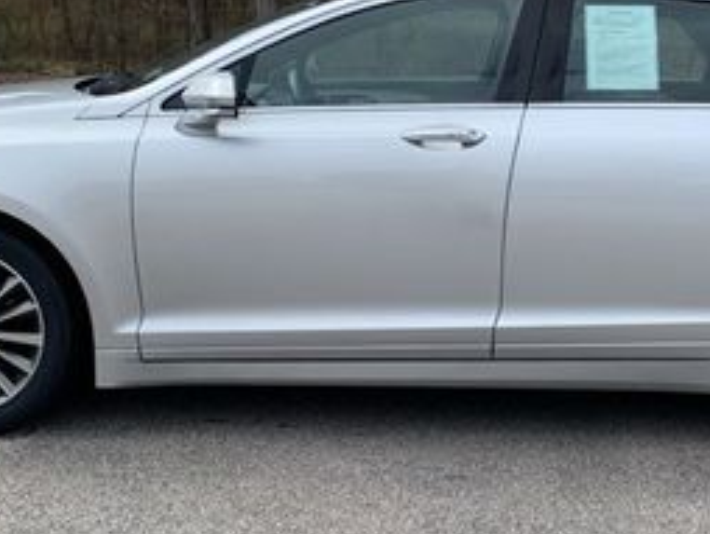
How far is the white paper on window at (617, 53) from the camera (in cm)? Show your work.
Edges: (621, 3), (621, 92)
Real span ≈ 30.4 cm
Apparent span = 92 − 3 = 89 px
Focal length ≈ 1470 px
Depth = focal length × real span ÷ apparent span = 1470 × 30.4 ÷ 89 = 502.1 cm
